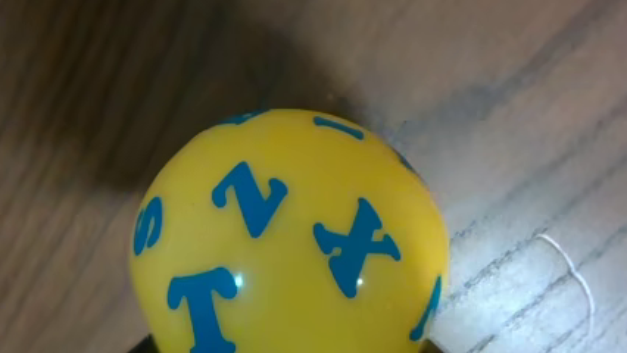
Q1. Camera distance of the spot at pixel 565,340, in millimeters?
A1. Roughly 141 mm

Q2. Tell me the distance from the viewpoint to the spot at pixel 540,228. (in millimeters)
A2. Roughly 132 mm

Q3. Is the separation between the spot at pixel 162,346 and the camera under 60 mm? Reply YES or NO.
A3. NO

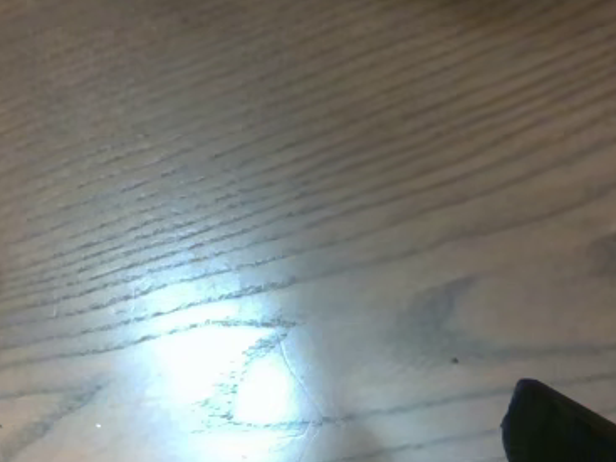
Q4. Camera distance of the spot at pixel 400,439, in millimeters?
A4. Roughly 248 mm

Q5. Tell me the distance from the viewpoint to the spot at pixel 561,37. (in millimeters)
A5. Roughly 198 mm

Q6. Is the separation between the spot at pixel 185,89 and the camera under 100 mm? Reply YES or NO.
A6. NO

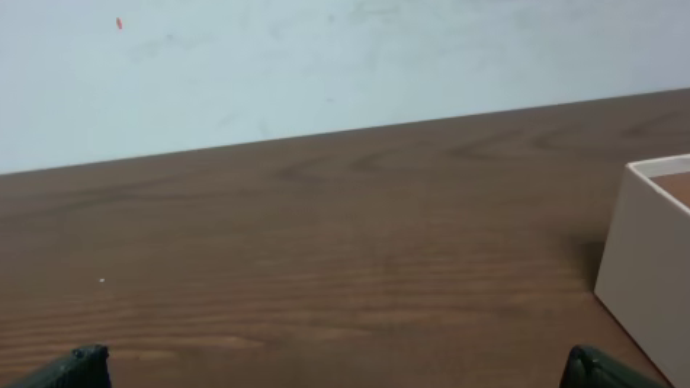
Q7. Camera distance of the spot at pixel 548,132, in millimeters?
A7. Roughly 553 mm

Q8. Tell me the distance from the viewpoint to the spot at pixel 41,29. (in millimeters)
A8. Roughly 508 mm

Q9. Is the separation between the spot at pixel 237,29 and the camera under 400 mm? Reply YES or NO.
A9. NO

